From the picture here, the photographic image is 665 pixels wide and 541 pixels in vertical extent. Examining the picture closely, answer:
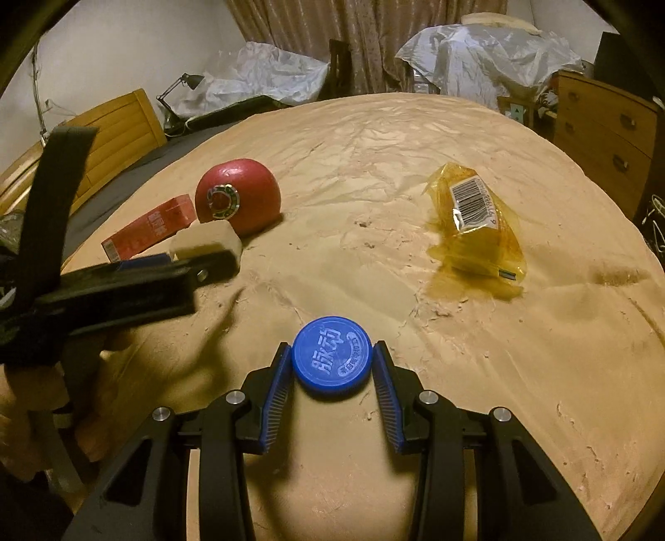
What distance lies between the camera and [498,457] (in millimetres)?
47

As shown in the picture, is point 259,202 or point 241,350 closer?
point 241,350

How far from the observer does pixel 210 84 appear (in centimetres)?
132.6

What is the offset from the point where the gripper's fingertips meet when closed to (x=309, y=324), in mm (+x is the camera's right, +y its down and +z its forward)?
(-12, -17, -12)

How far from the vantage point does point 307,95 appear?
1.461 metres

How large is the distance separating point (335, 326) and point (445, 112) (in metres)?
0.681

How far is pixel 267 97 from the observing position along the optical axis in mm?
1325

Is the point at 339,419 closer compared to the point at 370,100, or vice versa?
the point at 339,419

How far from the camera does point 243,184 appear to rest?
0.176 meters

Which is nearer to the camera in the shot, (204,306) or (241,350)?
(241,350)

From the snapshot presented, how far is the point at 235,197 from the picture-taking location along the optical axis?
17.7 centimetres

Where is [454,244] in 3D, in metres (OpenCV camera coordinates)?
(0.072, -0.022, 0.137)

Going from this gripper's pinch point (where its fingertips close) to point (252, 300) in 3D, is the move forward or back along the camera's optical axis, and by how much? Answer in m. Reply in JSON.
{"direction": "forward", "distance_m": 0.032}

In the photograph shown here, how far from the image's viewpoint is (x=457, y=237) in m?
0.132

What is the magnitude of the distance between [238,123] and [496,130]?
1090 mm

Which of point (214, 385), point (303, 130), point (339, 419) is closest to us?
point (339, 419)

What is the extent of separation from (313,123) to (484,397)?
0.680 m

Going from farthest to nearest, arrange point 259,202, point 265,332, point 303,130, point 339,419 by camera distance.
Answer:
1. point 303,130
2. point 259,202
3. point 265,332
4. point 339,419

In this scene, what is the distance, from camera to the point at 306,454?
92mm

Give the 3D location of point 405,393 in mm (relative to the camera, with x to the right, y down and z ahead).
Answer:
(25, 39, 80)

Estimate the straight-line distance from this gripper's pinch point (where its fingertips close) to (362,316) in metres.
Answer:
0.025

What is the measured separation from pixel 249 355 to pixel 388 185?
20.4 cm

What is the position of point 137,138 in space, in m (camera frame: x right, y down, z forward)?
(-1.290, -0.952, 1.115)

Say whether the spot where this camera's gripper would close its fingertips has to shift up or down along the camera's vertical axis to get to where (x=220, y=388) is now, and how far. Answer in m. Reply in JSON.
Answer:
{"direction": "down", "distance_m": 0.020}

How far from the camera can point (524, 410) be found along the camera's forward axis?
81mm

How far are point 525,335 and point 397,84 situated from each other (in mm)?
2330

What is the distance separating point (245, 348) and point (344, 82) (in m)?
2.266
